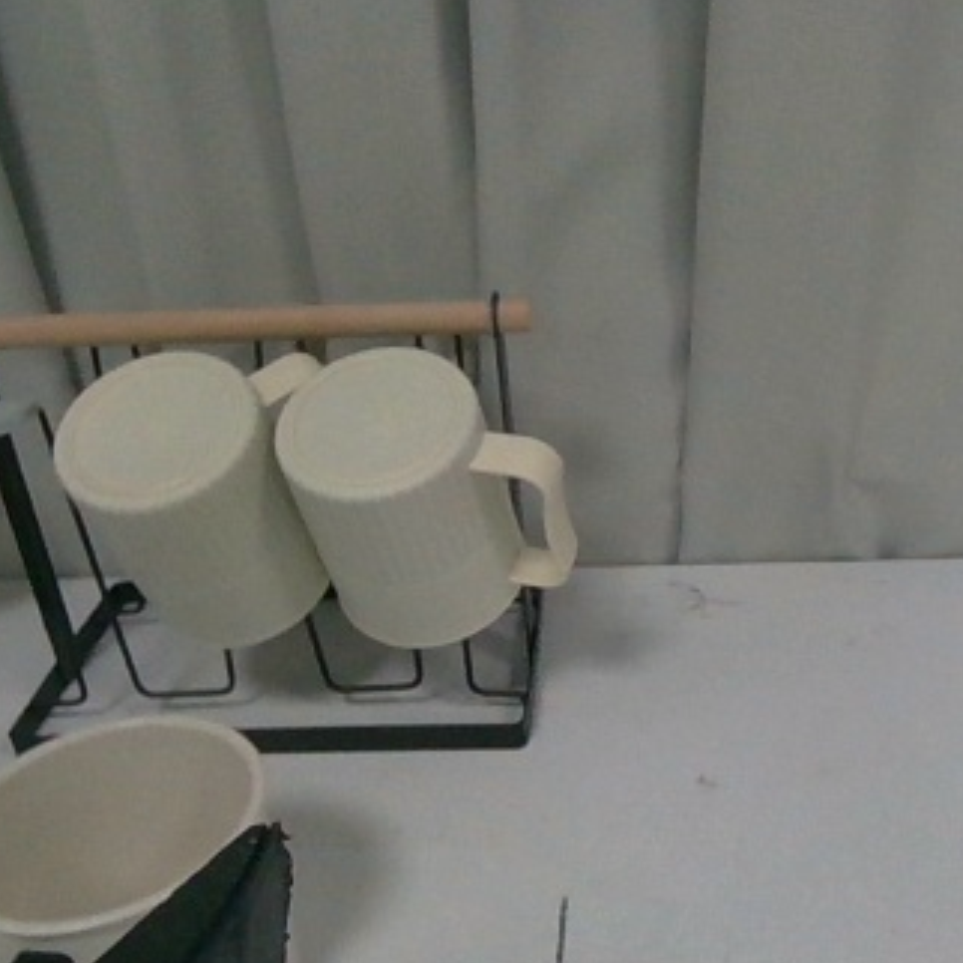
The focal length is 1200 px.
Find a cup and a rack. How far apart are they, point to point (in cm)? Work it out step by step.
Cup: at (393, 459), depth ≈ 41.7 cm
Rack: at (465, 324), depth ≈ 47.7 cm
Offset in the image plane ≈ 6.2 cm
Depth offset = 47.7 − 41.7 = 6.0 cm
Total distance = √(offset in the image plane² + depth offset²) = √(6.2² + 6.0²) = 8.6 cm
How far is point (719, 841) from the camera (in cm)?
46.1
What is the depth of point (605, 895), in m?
0.440
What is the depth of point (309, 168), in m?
0.494
